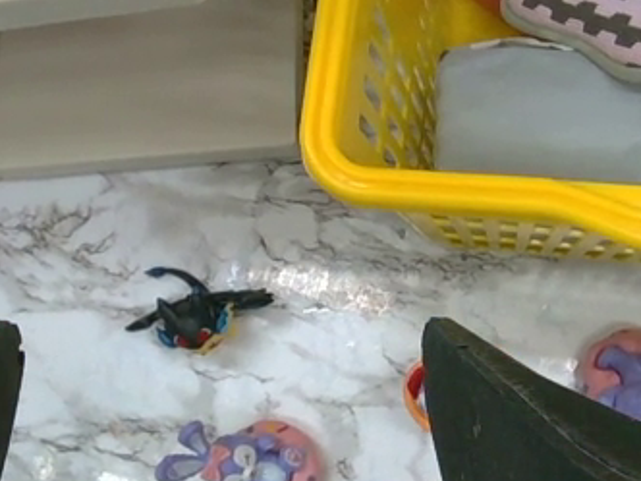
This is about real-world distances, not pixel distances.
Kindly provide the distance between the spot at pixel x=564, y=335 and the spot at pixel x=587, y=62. around 0.164 meters
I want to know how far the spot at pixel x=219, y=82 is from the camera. around 0.510 meters
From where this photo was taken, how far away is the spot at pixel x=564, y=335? around 0.467 meters
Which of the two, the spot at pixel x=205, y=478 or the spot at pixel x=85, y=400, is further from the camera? the spot at pixel x=85, y=400
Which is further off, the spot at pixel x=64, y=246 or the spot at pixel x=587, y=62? the spot at pixel x=64, y=246
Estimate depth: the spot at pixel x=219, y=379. around 0.495 meters
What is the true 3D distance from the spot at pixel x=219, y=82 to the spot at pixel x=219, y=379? around 0.199 meters
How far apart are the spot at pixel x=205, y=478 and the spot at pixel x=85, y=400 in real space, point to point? around 0.128 meters
